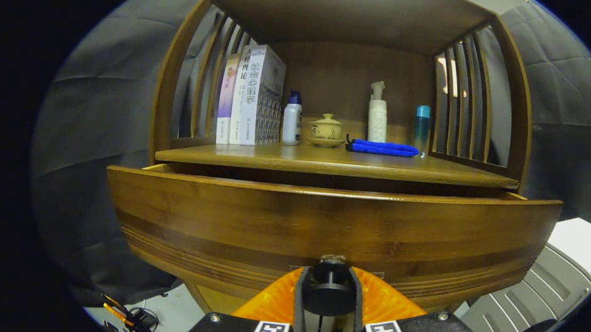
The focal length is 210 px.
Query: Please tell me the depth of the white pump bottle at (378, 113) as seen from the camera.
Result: About 43.9cm.
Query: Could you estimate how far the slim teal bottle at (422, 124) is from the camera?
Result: About 41.2cm.
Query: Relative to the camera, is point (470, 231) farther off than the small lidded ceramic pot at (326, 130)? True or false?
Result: False.
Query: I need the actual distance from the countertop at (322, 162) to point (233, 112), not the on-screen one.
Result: About 28.8cm.
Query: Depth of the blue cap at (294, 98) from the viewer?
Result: About 44.0cm.
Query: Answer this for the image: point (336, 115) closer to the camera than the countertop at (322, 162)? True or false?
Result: False.
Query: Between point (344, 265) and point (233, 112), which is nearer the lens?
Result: Point (344, 265).
